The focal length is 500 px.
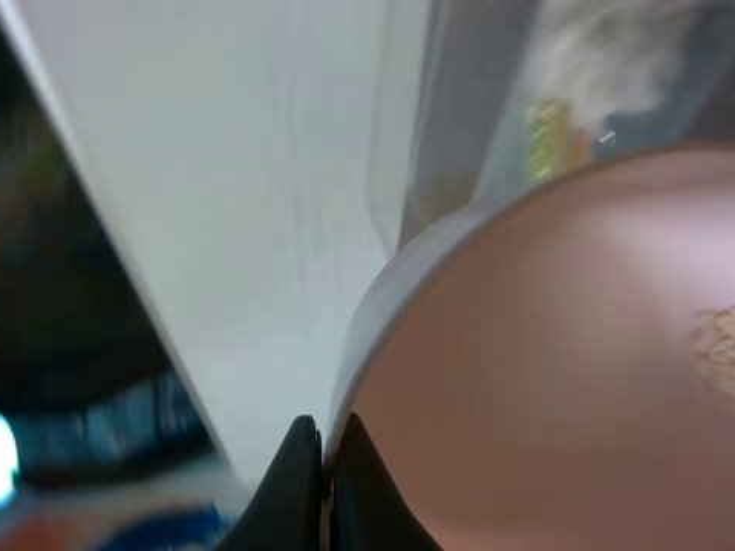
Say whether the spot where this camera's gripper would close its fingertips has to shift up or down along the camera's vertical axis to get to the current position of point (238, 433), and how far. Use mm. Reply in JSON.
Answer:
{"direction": "down", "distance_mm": 305}

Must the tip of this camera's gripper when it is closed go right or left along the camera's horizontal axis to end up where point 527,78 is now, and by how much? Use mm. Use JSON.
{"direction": "right", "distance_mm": 97}

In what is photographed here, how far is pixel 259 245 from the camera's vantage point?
0.640 meters

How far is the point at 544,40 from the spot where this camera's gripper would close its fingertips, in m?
0.245

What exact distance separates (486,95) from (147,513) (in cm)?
127.1

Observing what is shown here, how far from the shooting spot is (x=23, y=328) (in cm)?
96.7

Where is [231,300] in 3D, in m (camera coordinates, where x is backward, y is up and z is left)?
(-0.708, -0.037, 0.198)

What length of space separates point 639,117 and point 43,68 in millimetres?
452

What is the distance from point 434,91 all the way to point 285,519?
29.7cm

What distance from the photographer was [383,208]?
0.657 m

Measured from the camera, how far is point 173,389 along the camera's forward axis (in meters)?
1.116

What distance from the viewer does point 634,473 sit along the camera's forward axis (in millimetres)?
131

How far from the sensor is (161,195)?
0.539 meters

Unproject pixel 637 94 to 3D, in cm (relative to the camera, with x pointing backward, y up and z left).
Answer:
(-23.0, 8.0, -11.8)

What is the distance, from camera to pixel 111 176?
19.82 inches

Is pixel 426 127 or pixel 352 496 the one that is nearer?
pixel 352 496

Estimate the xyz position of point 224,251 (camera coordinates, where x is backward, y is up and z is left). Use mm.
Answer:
(-632, 31, 187)

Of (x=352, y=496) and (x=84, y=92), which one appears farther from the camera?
(x=84, y=92)

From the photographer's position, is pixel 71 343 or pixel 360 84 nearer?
pixel 360 84

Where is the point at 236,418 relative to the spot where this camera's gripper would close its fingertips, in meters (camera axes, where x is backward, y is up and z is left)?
(-0.890, -0.255, 0.256)

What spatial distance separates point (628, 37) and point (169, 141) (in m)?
0.416

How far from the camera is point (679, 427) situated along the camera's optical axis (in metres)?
0.131

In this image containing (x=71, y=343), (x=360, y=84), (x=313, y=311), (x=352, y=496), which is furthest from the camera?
(x=71, y=343)

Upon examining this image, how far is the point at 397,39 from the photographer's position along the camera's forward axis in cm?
48.7

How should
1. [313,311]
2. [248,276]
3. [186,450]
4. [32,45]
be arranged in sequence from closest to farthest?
[32,45]
[248,276]
[313,311]
[186,450]

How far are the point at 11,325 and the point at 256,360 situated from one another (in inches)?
21.78

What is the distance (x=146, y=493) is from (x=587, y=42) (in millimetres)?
1350
